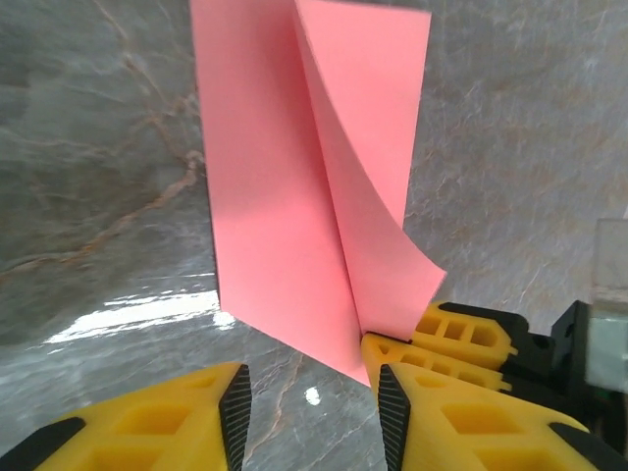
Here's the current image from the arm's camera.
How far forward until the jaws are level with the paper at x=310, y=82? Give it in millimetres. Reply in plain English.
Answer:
In the gripper's forward direction, the gap from the tips to the paper measures 65 millimeters.
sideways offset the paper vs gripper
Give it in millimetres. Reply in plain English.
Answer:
The sideways correction needed to align the end effector with the paper is 2 millimeters to the left.
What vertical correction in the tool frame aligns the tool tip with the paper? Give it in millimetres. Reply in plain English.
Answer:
In the tool frame, the up-or-down offset from the tool line to the paper is 62 millimeters up.
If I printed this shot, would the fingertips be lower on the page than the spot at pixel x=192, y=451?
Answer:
No.
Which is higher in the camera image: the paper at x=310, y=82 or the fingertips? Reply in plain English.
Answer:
In the camera image, the paper at x=310, y=82 appears higher than the fingertips.
